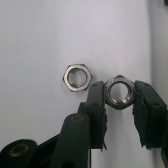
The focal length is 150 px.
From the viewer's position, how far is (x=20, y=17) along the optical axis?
0.446ft

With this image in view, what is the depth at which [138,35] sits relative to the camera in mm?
123

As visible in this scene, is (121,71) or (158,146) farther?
(121,71)

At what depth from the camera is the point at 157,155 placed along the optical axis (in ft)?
0.41

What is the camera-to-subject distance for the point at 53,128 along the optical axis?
0.14 m

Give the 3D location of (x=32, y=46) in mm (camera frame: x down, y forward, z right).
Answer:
(-31, 136, -42)

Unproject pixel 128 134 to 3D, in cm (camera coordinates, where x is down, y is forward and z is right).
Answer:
(4.4, 12.8, 3.9)

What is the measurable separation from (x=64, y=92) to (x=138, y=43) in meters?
0.07

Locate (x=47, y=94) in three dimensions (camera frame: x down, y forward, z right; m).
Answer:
(0.009, 0.136, -0.030)

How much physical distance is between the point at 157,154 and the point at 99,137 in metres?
0.09

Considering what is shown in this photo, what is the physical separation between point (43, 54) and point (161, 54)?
99mm

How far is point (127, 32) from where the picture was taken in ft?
0.41

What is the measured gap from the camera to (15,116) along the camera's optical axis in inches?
5.53

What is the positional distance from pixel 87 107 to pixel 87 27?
8.0 cm

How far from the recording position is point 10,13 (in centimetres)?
13.7

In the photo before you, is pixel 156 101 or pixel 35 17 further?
pixel 35 17

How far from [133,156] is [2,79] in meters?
0.13

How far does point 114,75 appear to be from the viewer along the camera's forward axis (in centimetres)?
12.7

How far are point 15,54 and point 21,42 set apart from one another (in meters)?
0.01

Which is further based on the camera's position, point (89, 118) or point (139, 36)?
point (139, 36)

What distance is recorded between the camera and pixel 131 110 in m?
0.13
